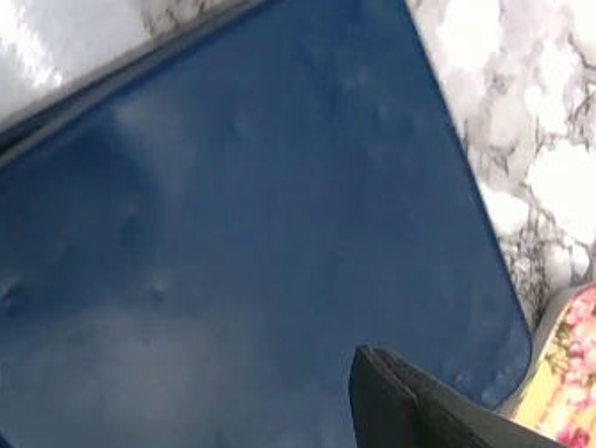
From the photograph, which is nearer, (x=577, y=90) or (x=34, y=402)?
(x=34, y=402)

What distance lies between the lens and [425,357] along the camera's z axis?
0.267m

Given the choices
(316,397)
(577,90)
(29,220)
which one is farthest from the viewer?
(577,90)

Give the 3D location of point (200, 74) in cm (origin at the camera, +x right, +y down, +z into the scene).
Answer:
(-2.9, -4.4, 20.8)

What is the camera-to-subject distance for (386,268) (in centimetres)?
25.3

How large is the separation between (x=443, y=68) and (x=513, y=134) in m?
0.050

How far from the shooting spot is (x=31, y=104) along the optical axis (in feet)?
0.830

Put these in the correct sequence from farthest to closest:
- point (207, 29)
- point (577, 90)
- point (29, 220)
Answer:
1. point (577, 90)
2. point (207, 29)
3. point (29, 220)

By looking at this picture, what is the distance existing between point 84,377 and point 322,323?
0.083m

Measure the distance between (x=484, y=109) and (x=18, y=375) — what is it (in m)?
0.237

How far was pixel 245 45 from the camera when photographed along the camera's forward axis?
0.214m

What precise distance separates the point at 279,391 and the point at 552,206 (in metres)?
0.191

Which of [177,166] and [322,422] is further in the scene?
[322,422]

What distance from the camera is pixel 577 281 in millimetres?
381

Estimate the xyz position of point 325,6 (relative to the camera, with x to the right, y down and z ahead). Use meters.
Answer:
(0.008, -0.067, 0.225)

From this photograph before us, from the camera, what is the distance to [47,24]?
0.251 meters

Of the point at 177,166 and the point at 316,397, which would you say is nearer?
the point at 177,166

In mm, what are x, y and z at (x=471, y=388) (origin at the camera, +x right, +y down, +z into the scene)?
(67, 65, 281)

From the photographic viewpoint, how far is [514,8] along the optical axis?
0.332 meters

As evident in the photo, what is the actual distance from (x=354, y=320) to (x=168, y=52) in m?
0.111

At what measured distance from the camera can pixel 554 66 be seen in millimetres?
347

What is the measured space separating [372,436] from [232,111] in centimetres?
11.5

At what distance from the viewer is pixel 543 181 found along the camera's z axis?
14.09 inches
